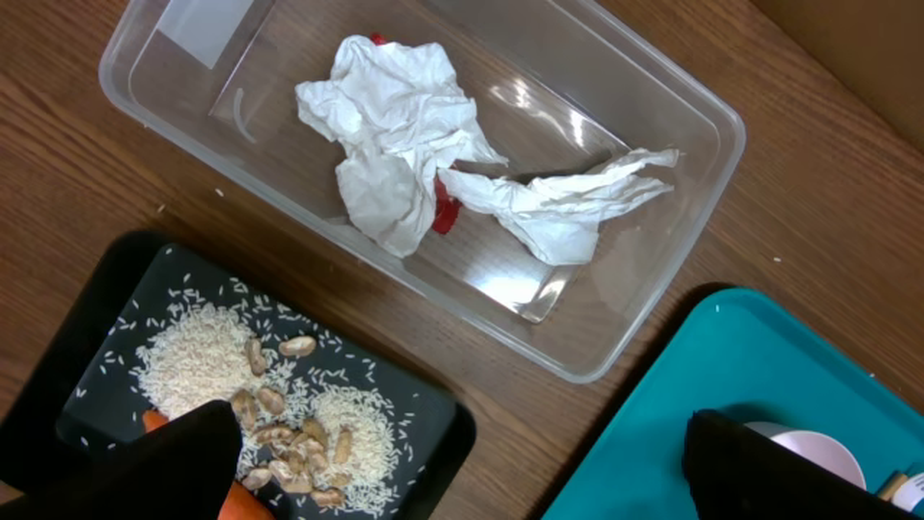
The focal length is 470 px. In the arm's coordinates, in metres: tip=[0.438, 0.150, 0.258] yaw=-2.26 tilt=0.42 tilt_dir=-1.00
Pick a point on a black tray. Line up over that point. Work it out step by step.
Black tray: at (72, 428)
Going straight down, the gripper lands at: (417, 290)
Error right in the picture: about -0.243 m
Error up in the picture: about -0.099 m
Picture right, in the arm's axes = (cos(yaw), sin(yaw)) = (cos(-2.26), sin(-2.26)) = (-0.636, -0.772)
Picture up, in the arm's axes = (-sin(yaw), cos(yaw)) = (0.772, -0.636)
Move = error right * picture right + error up * picture up = -0.243 * (-0.636, -0.772) + (-0.099) * (0.772, -0.636) = (0.078, 0.251) m
New position = tip + move = (0.438, 0.150) + (0.078, 0.251) = (0.516, 0.401) m
Distance to move = sqrt(0.078^2 + 0.251^2) = 0.263 m
Lined up before moving (within 0.02 m)? 0.263 >= 0.02, so no
